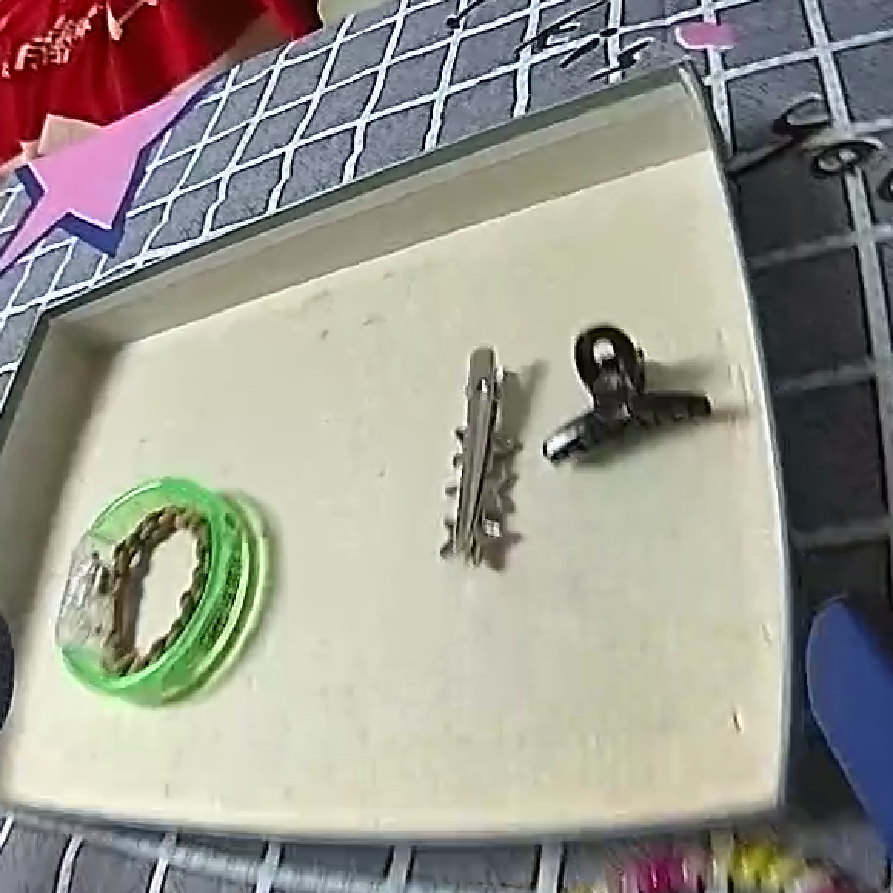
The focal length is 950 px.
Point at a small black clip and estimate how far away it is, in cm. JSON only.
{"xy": [625, 410], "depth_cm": 23.1}
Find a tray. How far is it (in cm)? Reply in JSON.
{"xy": [607, 681], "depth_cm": 20.7}
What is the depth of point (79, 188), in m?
0.56
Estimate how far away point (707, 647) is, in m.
0.20
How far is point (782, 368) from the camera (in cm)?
23.3
